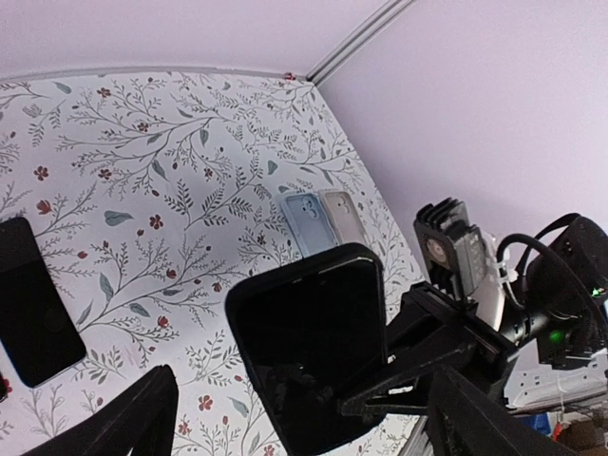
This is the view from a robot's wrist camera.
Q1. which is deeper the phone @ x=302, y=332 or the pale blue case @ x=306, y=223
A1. pale blue case

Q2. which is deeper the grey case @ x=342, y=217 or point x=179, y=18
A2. grey case @ x=342, y=217

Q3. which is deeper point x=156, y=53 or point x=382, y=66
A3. point x=382, y=66

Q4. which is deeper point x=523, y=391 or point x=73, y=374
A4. point x=523, y=391

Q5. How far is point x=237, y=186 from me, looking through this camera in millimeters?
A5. 436

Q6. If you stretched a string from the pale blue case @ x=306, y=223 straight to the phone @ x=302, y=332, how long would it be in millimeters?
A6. 350

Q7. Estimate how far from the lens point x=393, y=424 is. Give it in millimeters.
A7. 436

